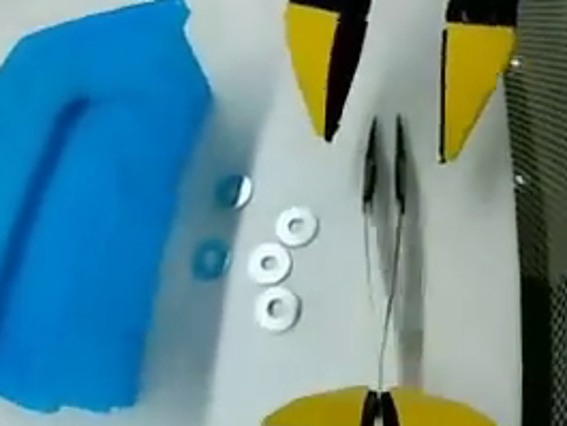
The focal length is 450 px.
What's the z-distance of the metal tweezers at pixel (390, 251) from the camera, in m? 0.16 metres
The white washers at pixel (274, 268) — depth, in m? 0.17 metres
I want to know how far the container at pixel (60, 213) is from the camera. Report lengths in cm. 21 centimetres
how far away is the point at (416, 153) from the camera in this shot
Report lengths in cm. 18 centimetres
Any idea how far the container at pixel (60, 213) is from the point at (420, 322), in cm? 18 centimetres
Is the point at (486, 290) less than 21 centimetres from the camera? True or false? true
